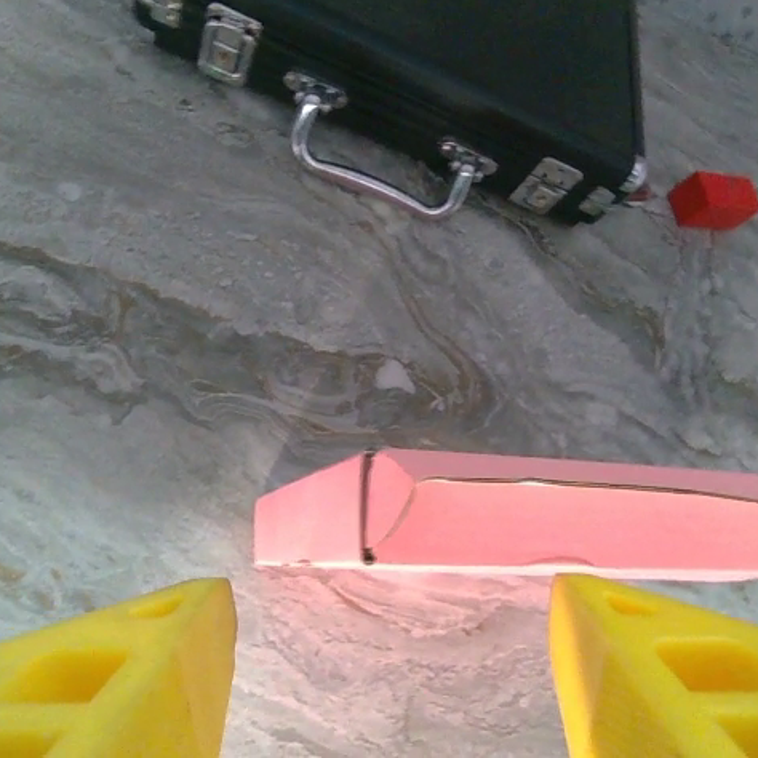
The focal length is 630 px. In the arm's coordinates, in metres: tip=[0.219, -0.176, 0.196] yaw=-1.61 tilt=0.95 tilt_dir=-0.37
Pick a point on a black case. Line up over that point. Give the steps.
Black case: pixel (509, 87)
Going straight down, the gripper lands at: (196, 643)
Error right in the picture ≈ 0.124 m
Error up in the picture ≈ 0.283 m
Picture right, in the arm's axes = (cos(yaw), sin(yaw)) = (cos(-1.61), sin(-1.61)) = (-0.039, -0.999)
Picture up, in the arm's axes = (-sin(yaw), cos(yaw)) = (0.999, -0.039)
Move = error right × picture right + error up × picture up = 0.124 × (-0.039, -0.999) + 0.283 × (0.999, -0.039) = (0.278, -0.135) m
Target = tip + move = (0.219, -0.176) + (0.278, -0.135) = (0.497, -0.311) m
Distance to move = √(0.278² + (-0.135)²) = 0.309 m
Already lined up (within 0.02 m)? 0.309 ≥ 0.02, so no
